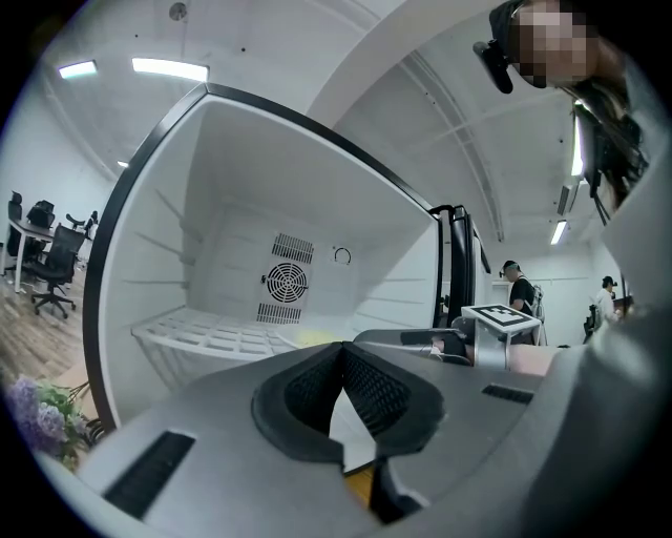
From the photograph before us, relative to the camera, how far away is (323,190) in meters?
0.22

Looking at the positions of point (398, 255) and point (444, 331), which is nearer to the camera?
point (444, 331)

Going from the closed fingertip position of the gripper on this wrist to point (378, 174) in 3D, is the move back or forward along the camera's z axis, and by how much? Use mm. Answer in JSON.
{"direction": "forward", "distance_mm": 71}

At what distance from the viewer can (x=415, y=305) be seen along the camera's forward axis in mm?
247

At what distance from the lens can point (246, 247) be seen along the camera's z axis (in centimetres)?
27.6

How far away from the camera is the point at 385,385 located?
0.213 ft

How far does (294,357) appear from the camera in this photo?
0.08 m

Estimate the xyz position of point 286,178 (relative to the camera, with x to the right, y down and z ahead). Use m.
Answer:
(-0.072, -0.125, 0.201)

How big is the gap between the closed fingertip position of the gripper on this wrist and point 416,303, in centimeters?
18.4

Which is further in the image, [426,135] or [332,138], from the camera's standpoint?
[426,135]

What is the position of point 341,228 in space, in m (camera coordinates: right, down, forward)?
(0.010, -0.084, 0.341)

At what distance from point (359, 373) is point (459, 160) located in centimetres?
312.8

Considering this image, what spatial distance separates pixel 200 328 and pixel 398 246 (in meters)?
0.35

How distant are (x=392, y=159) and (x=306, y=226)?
2.72 metres

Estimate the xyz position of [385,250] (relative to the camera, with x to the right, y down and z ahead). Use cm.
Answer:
(10.5, -3.5, 33.3)

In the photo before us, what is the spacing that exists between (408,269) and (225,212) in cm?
36.0

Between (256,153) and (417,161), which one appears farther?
(417,161)

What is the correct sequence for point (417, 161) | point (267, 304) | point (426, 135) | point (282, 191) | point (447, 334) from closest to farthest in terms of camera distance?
point (447, 334) → point (282, 191) → point (267, 304) → point (426, 135) → point (417, 161)

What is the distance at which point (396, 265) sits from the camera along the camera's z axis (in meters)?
0.30

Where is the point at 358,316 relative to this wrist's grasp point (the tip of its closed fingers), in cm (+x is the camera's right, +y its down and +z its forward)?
(4.2, 6.4, 24.8)

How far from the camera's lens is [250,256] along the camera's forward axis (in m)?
0.28

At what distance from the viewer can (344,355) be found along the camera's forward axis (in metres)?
0.10

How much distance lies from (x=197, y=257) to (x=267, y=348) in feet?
0.66

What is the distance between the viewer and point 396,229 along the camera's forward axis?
29.5 centimetres

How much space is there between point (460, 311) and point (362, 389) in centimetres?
20.0

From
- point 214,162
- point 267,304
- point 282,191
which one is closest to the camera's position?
point 214,162

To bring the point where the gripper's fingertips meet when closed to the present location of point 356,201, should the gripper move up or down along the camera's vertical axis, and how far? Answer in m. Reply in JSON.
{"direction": "up", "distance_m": 0.157}
